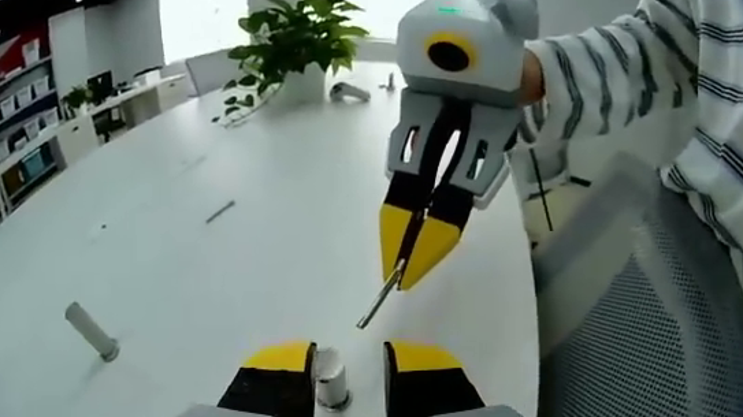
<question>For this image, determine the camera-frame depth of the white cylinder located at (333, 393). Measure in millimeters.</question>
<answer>Roughly 150 mm.</answer>
